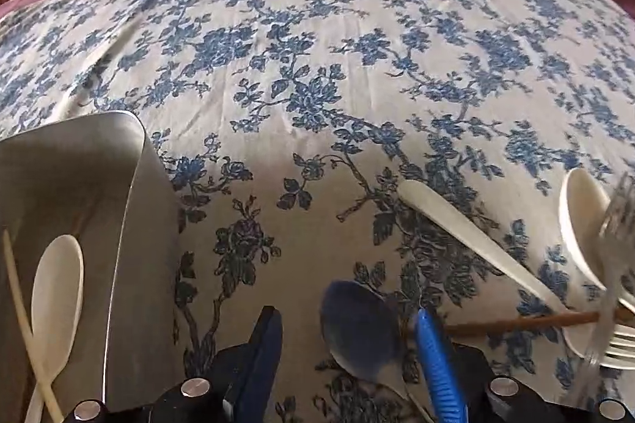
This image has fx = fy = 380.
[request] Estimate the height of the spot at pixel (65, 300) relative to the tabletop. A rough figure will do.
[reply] 2 centimeters
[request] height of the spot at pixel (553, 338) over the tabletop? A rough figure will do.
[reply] 0 centimeters
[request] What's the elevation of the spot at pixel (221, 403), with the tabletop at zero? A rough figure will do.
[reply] 7 centimeters
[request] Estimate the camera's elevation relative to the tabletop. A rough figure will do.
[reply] 15 centimeters
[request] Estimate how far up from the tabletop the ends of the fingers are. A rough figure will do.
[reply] 2 centimeters
